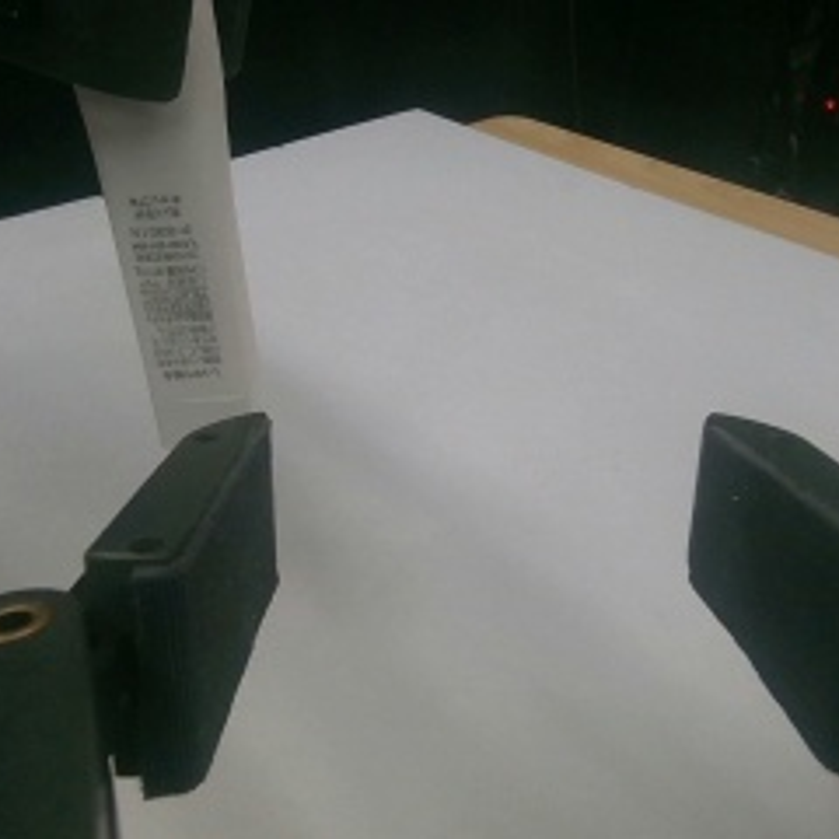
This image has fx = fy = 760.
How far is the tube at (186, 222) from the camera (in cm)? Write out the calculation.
Physical size ≈ 2.1 cm
Endpoints: (114, 233), (232, 216)
Size in pixels = √((232 − 114)² + (233 − 216)²) = 119 px
Depth = focal length × physical size ÷ size in pixels = 760 × 2.1 ÷ 119 = 13.4 cm
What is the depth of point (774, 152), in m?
1.688
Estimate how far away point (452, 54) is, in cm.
124.9
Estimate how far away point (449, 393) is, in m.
0.294
